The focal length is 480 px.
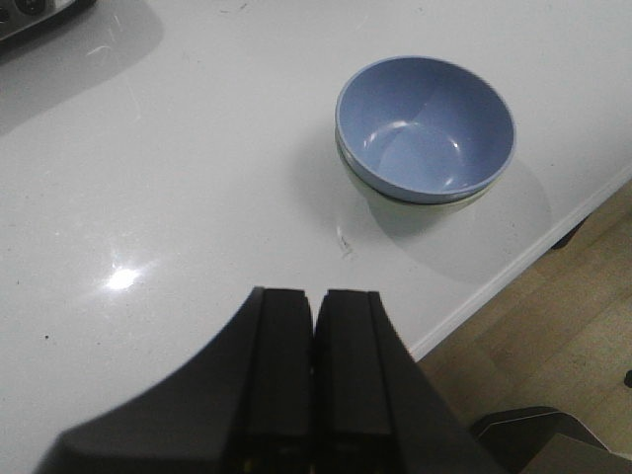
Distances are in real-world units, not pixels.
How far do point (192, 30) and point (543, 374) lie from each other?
107.0 cm

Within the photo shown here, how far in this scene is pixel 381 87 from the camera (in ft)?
1.32

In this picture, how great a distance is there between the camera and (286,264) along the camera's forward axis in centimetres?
38.5

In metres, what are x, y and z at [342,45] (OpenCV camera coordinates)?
(0.026, -0.174, 0.500)

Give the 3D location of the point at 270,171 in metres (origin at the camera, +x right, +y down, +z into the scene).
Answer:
(-0.041, -0.039, 0.428)

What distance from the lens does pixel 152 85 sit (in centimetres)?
48.6

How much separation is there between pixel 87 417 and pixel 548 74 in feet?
1.59

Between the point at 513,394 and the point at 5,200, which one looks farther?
the point at 513,394

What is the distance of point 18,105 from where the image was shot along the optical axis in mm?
481

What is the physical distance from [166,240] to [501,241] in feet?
0.89

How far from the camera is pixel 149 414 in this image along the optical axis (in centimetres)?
6.8

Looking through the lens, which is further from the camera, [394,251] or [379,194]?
[394,251]

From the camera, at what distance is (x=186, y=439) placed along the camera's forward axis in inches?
2.44

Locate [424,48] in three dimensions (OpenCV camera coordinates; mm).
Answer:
(108, -168, 492)

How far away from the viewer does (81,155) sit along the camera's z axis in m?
0.45

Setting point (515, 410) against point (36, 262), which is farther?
point (515, 410)

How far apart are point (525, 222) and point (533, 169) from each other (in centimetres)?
5.4

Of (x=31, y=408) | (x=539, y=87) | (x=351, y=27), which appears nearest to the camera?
(x=31, y=408)

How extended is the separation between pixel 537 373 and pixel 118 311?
1060 mm

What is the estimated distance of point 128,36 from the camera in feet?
1.71

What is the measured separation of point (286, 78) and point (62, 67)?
9.20 inches

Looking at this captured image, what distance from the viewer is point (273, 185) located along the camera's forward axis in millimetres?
421

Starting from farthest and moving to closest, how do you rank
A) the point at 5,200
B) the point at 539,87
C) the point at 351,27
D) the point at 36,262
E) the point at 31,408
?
the point at 351,27, the point at 539,87, the point at 5,200, the point at 36,262, the point at 31,408
